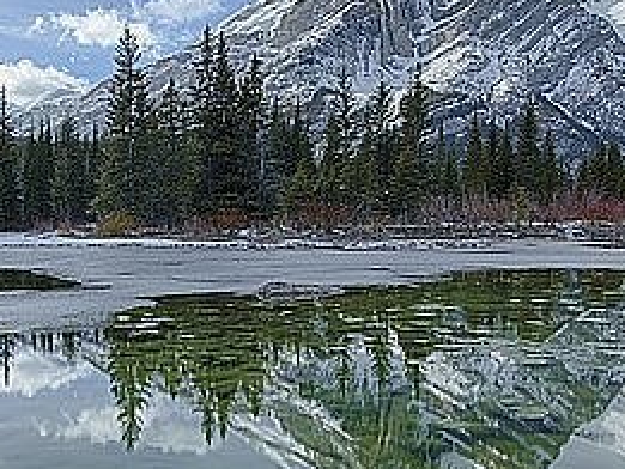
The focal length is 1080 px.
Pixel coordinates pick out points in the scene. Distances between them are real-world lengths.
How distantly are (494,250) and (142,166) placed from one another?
24.8 metres

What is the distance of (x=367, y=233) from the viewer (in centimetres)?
5519

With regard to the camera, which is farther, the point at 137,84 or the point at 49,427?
the point at 137,84

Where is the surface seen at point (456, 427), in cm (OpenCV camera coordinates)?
(132, 180, 1038)

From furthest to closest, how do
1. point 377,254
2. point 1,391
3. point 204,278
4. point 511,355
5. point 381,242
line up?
1. point 381,242
2. point 377,254
3. point 204,278
4. point 511,355
5. point 1,391

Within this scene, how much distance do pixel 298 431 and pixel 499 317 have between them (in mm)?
10073

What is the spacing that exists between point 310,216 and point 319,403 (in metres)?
51.0

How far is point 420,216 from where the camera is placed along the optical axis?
69.3 metres

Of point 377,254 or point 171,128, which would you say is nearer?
point 377,254

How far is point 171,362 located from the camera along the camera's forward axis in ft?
45.3

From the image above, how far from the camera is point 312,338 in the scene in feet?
53.1

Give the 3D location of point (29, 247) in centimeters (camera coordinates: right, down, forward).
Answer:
(-1338, 64, 4996)

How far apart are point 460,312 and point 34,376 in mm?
9560

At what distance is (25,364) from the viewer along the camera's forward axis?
13.7 m

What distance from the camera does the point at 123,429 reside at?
33.2 ft

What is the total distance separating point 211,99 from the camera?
6628cm

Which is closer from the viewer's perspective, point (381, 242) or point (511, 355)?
point (511, 355)

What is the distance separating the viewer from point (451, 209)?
71521 mm

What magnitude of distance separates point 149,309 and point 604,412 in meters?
10.8

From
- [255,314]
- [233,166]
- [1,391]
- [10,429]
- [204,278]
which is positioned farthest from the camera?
[233,166]

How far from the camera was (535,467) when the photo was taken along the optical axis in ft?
29.4

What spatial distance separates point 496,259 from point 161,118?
116 feet

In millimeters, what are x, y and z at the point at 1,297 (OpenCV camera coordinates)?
(-6561, 1353, 22175)
